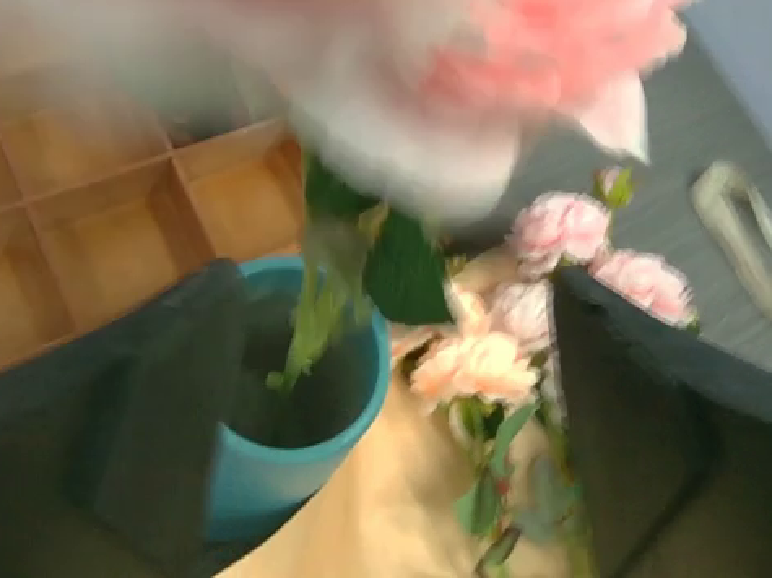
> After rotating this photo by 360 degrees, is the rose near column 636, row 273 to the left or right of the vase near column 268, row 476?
right
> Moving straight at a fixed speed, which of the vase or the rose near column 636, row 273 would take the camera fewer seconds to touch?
the vase
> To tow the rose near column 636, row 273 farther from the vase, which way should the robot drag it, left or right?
right
